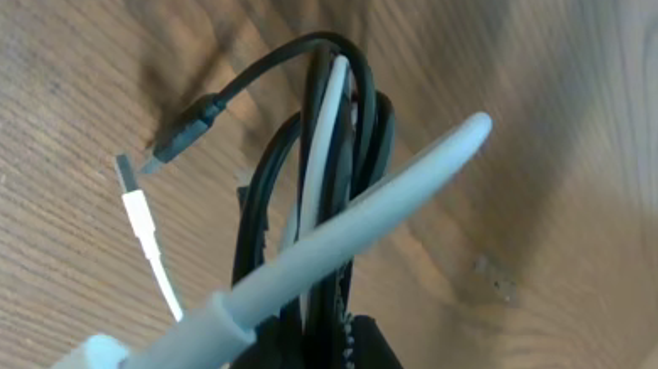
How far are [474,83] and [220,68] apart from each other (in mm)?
159

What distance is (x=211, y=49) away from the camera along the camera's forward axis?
8.29 inches

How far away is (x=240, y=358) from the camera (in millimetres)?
77

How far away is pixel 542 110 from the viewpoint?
1.193 ft

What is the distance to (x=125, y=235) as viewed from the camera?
0.742 feet

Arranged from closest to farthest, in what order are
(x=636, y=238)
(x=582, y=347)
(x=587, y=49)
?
1. (x=587, y=49)
2. (x=636, y=238)
3. (x=582, y=347)

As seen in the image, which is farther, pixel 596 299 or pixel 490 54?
pixel 596 299

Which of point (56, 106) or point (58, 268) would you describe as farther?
point (58, 268)

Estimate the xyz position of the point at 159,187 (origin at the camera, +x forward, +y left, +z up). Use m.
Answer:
(0.225, 0.070, -0.001)

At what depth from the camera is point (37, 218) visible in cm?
20.2

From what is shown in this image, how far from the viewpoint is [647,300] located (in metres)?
0.683

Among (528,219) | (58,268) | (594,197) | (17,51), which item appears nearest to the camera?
(17,51)

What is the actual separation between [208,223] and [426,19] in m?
0.144

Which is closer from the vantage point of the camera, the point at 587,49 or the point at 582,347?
the point at 587,49

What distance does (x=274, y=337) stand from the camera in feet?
0.276

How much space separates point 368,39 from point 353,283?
14.7 cm

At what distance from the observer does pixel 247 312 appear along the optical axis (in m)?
0.098

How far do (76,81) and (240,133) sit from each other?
71mm

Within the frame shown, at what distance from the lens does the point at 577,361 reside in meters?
0.628

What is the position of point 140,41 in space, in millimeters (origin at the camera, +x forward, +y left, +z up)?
(194, 68, 52)

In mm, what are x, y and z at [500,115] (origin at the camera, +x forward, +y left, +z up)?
(340, -106, 43)

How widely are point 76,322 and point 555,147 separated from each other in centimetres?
32.6

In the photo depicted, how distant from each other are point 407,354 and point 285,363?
33.6 cm
